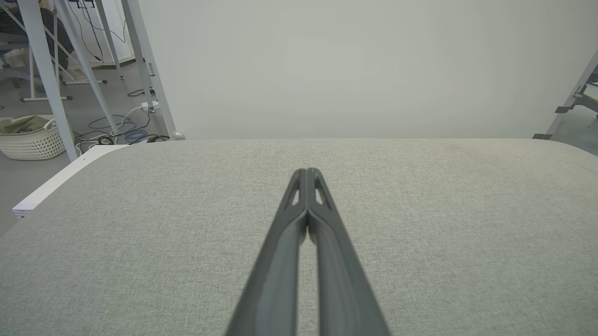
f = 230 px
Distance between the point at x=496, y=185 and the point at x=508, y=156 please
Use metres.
0.137 metres

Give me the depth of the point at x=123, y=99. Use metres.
1.783 metres

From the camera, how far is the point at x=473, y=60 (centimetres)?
57.3 centimetres

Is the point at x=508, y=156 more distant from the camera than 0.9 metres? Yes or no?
no

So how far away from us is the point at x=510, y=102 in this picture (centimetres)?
63.2 centimetres

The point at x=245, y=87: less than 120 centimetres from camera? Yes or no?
yes

